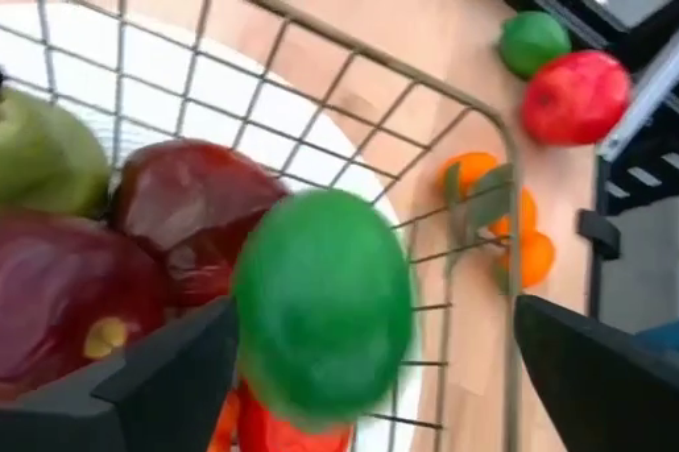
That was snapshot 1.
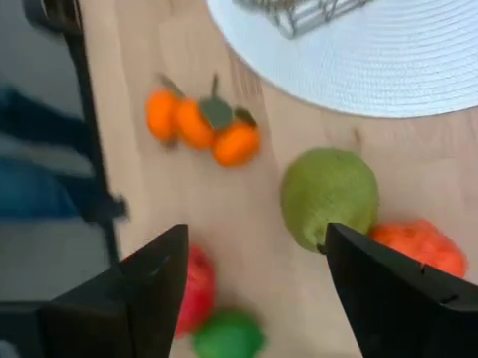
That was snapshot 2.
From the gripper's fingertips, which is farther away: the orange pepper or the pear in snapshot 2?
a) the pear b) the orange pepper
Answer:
b
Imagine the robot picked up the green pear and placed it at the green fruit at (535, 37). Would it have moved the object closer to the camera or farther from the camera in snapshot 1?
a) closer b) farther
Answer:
b
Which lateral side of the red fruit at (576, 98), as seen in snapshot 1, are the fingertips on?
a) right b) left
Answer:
b
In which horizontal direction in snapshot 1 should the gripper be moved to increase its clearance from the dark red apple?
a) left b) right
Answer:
b
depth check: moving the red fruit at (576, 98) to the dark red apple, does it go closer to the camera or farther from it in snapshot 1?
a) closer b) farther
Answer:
a
